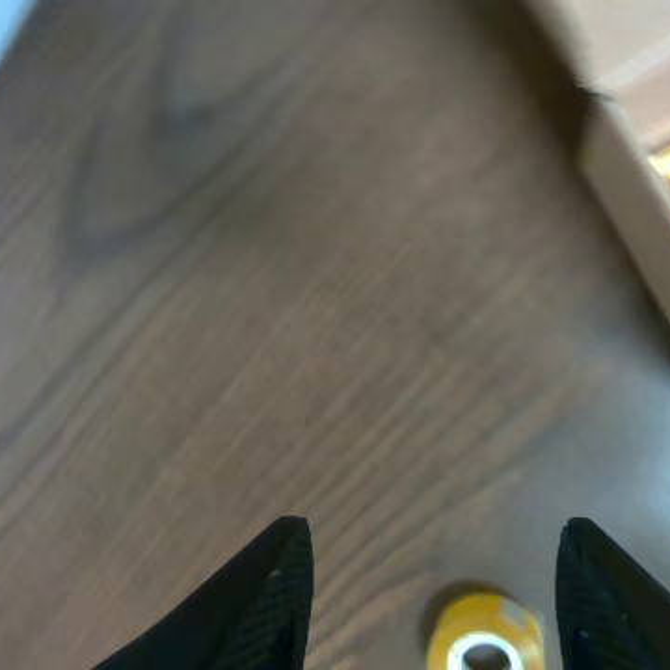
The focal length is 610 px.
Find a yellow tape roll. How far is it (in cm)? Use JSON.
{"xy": [484, 622], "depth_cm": 28.1}
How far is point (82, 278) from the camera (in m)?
0.325
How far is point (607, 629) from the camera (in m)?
0.071
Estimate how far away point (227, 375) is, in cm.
31.4
